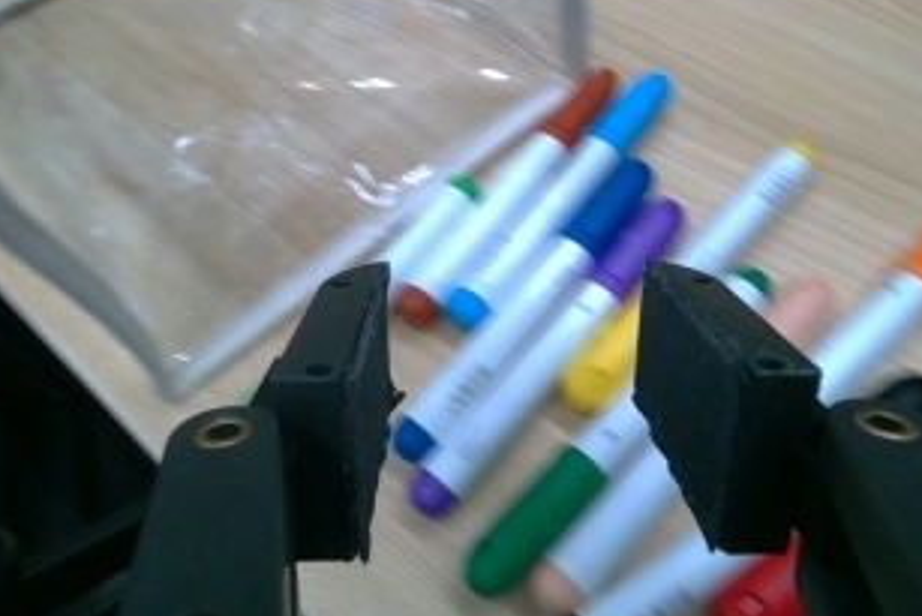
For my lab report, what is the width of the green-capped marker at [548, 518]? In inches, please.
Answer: It measures about 0.6 in.
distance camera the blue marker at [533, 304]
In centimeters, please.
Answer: Maybe 21.3 cm.
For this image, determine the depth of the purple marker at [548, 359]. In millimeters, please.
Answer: It's about 203 mm away.
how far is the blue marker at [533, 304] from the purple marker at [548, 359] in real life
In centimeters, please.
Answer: approx 1.9 cm
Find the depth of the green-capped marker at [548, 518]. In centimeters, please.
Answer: About 18.0 cm from the camera.
